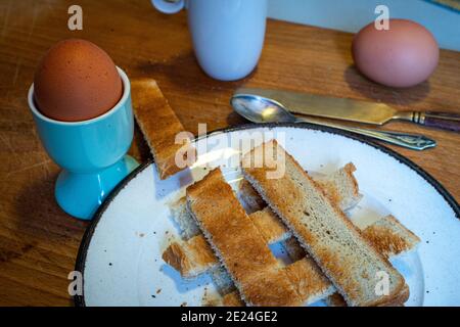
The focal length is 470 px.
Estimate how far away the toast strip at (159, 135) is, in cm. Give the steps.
Endpoints: (144, 79), (182, 170)
Physical size ≈ 6.0 cm
Size in pixels = sqrt((182 - 144)^2 + (170 - 79)^2) = 99 px
Depth = focal length * physical size / size in pixels = 470 * 6.0 / 99 = 28.5 cm
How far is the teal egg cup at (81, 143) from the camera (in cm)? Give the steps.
Endpoints: (117, 66), (80, 219)
Physical size ≈ 7.9 cm
Size in pixels = sqrt((117 - 80)^2 + (219 - 66)^2) = 157 px
Depth = focal length * physical size / size in pixels = 470 * 7.9 / 157 = 23.6 cm
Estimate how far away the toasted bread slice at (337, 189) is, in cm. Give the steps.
Endpoints: (334, 171), (348, 209)
Physical size ≈ 2.1 cm
Size in pixels = sqrt((348 - 334)^2 + (209 - 171)^2) = 40 px
Depth = focal length * physical size / size in pixels = 470 * 2.1 / 40 = 24.7 cm
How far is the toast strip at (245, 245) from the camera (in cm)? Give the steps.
Endpoints: (198, 180), (278, 306)
Physical size ≈ 6.8 cm
Size in pixels = sqrt((278 - 198)^2 + (306 - 180)^2) = 149 px
Depth = focal length * physical size / size in pixels = 470 * 6.8 / 149 = 21.4 cm
